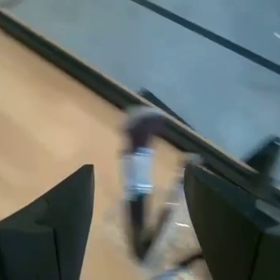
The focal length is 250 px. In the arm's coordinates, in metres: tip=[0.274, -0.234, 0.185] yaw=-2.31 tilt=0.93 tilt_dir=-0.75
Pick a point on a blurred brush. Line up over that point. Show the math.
Blurred brush: at (138, 166)
Going straight down, the gripper lands at: (121, 250)
Gap right in the image ≈ 0.010 m
Gap up in the image ≈ 0.044 m
Image right, in the arm's axes = (cos(yaw), sin(yaw)) = (cos(-2.31), sin(-2.31)) = (-0.674, -0.739)
Image up, in the arm's axes = (-sin(yaw), cos(yaw)) = (0.739, -0.674)
Move = gap right × image right + gap up × image up = 0.010 × (-0.674, -0.739) + 0.044 × (0.739, -0.674) = (0.026, -0.037) m
Target = tip + move = (0.274, -0.234) + (0.026, -0.037) = (0.300, -0.271) m
Distance to move = √(0.026² + (-0.037)²) = 0.045 m
Lined up before moving (within 0.02 m)? 0.045 ≥ 0.02, so no
